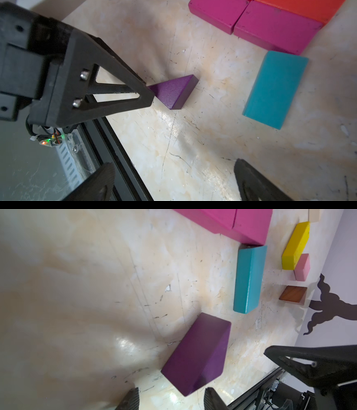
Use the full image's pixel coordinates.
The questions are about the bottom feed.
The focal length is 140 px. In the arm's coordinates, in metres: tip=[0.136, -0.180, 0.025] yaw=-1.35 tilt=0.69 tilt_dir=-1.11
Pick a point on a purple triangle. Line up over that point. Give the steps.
Purple triangle: at (197, 352)
Where the gripper would land: (155, 381)
Gap right in the image ≈ 0.025 m
Gap up in the image ≈ 0.025 m
Image right, in the arm's axes = (cos(yaw), sin(yaw)) = (cos(-1.35), sin(-1.35)) = (0.219, -0.976)
Image up, in the arm's axes = (-sin(yaw), cos(yaw)) = (0.976, 0.219)
Move = gap right * image right + gap up * image up = 0.025 * (0.219, -0.976) + 0.025 * (0.976, 0.219) = (0.030, -0.019) m
Goal = tip + move = (0.136, -0.180) + (0.030, -0.019) = (0.166, -0.199) m
Distance to move = sqrt(0.030^2 + (-0.019)^2) = 0.036 m
Lined up to begin with (within 0.02 m)? 0.036 >= 0.02, so no
